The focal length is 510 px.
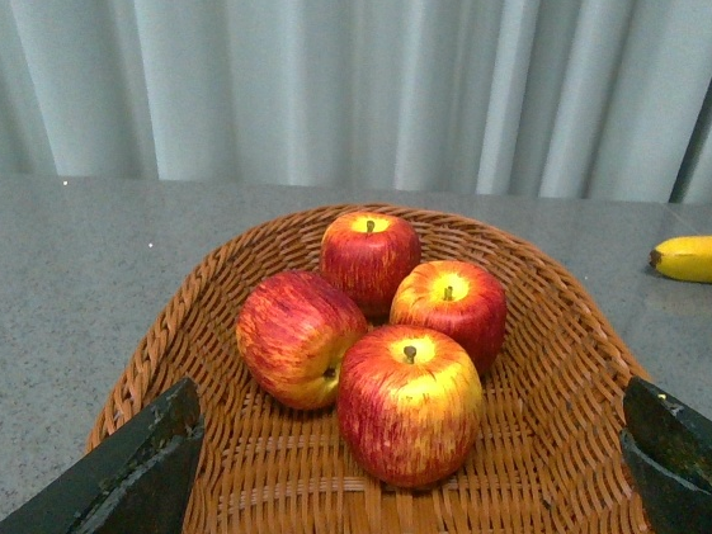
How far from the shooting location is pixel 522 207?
61.6 cm

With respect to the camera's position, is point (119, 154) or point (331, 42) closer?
point (331, 42)

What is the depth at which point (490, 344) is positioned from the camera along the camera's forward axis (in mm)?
289

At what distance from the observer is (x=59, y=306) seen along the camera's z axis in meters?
0.397

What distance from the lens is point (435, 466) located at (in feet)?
0.749

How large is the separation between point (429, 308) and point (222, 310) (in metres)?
0.130

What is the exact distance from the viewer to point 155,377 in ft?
0.765

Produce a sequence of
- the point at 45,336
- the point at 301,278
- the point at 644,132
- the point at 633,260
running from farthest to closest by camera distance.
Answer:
the point at 644,132 → the point at 633,260 → the point at 45,336 → the point at 301,278

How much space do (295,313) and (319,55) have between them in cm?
41.2

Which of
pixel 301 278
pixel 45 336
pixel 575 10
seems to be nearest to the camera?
pixel 301 278

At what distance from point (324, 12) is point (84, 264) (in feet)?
1.201

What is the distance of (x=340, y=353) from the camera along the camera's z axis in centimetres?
26.8

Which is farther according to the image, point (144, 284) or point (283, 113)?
point (283, 113)

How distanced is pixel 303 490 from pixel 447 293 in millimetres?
128

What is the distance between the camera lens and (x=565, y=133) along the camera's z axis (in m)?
0.615

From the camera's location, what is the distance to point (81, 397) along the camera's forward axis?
1.012ft

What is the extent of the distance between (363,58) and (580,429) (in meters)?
0.499

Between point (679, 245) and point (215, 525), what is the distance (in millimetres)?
439

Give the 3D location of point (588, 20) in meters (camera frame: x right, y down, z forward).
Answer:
(0.254, -0.269, 0.555)

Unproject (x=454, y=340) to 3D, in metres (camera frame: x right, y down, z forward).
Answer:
(0.054, 0.040, 0.275)

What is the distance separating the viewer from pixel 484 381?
31.7cm

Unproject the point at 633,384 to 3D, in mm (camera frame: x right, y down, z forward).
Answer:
(52, 22, 94)

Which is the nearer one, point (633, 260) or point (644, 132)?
point (633, 260)
